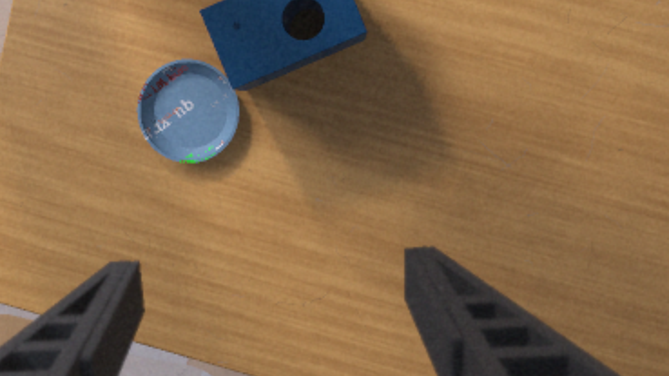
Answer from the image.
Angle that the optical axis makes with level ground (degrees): 82
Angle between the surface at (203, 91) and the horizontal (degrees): 0
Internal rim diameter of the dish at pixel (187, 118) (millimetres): 67
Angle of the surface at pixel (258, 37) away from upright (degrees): 90
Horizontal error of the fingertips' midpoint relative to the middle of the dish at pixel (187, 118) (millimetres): 97
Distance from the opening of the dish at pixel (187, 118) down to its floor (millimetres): 8
